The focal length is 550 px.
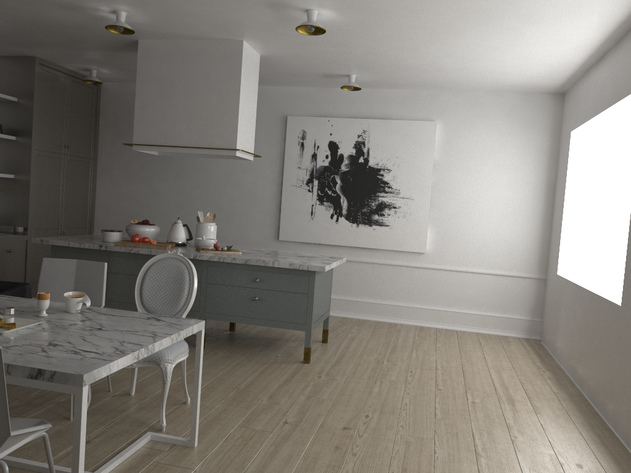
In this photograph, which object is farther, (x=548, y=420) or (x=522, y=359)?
(x=522, y=359)

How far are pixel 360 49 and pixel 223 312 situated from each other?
2.28m

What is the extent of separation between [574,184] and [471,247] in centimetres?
112

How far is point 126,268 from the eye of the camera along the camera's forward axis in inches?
166

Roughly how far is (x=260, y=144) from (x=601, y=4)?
3.59m

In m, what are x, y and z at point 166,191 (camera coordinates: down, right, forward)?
(-0.51, -1.67, 6.15)

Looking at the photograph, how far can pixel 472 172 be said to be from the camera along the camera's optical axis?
17.8 feet

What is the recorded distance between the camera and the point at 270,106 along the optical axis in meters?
5.85

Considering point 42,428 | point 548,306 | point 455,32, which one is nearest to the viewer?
point 42,428

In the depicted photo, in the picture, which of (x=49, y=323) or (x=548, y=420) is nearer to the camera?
(x=49, y=323)

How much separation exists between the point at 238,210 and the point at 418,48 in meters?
2.71

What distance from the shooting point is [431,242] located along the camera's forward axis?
5.53 metres

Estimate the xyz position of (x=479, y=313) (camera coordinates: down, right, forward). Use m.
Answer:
(0.77, 1.63, 5.43)

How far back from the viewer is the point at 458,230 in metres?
5.46

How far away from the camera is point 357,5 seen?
333 cm

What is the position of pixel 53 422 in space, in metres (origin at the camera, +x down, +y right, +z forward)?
(0.90, -1.27, 2.64)

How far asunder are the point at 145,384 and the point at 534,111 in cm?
426

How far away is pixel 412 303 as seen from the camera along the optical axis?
5.59 m

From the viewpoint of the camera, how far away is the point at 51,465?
1667 mm

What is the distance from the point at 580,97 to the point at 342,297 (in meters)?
2.89

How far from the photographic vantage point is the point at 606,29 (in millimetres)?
3429

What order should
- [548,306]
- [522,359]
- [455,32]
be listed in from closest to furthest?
[455,32] → [522,359] → [548,306]
